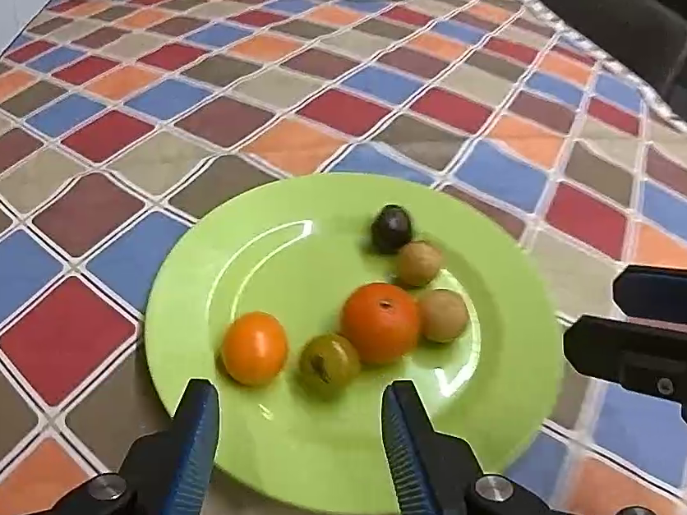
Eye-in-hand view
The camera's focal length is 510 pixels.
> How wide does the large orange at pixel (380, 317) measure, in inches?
1.4 in.
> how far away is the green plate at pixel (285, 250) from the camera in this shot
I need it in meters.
0.303 m.
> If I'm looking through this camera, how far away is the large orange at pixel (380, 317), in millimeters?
235 mm.
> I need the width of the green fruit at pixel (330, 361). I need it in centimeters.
2.9 cm.
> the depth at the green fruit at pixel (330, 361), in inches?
8.9 in.
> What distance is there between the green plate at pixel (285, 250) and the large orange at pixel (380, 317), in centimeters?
8.9 cm.
